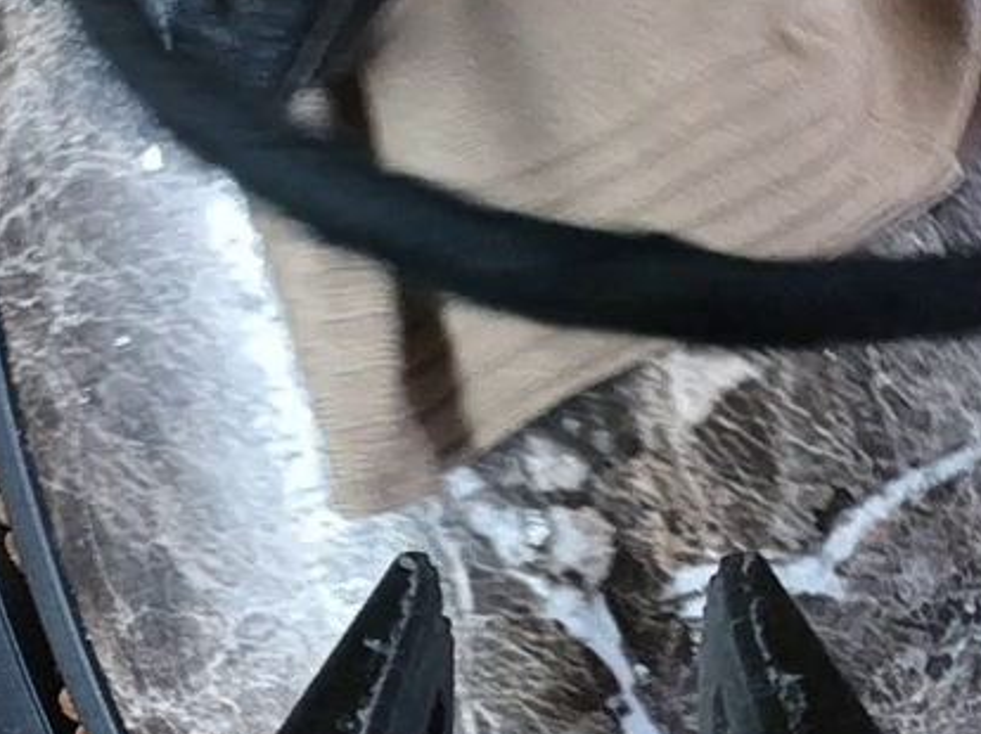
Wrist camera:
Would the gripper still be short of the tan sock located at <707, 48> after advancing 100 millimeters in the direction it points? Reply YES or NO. NO
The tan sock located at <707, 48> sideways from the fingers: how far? 20 millimeters to the right.
